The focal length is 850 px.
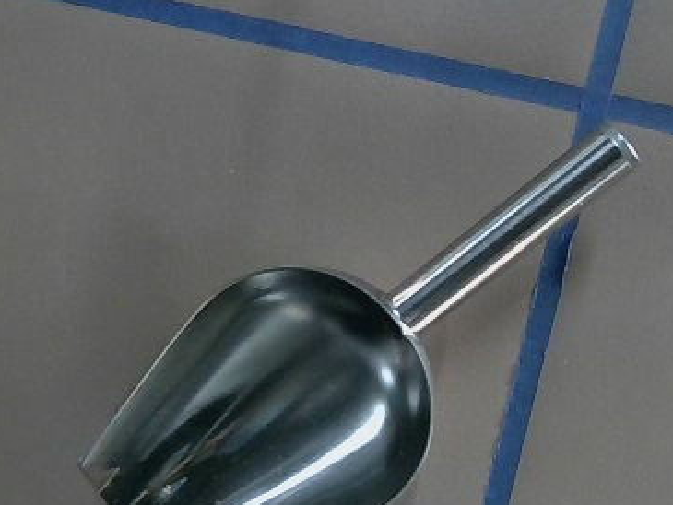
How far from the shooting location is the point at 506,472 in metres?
0.331

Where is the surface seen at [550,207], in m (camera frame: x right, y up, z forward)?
(0.070, 0.015, 0.279)

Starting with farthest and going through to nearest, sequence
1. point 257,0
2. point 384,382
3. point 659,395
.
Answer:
1. point 257,0
2. point 659,395
3. point 384,382

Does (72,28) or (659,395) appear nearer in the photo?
(659,395)

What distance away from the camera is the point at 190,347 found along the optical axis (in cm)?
31.2

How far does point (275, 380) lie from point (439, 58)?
14.1 centimetres

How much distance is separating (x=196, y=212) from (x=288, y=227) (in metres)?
0.038

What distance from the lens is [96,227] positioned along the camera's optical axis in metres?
0.353

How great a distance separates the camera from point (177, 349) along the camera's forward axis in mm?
313

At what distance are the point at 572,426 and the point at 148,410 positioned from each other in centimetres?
16.3

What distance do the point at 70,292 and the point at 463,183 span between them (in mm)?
166

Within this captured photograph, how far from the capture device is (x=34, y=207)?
356 mm

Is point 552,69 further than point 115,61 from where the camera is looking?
No

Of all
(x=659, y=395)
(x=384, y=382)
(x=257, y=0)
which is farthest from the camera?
(x=257, y=0)

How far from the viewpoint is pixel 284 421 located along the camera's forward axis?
310 millimetres

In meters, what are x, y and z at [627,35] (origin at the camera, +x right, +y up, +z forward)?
(0.112, 0.083, 0.329)

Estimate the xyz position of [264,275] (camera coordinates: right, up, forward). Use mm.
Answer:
(-25, -8, 301)

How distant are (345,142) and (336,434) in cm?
11.5

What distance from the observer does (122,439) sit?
1.051ft

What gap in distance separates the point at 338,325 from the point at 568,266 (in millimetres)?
96

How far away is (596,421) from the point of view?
32.7 centimetres

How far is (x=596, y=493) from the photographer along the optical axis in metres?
0.327

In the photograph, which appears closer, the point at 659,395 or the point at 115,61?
the point at 659,395
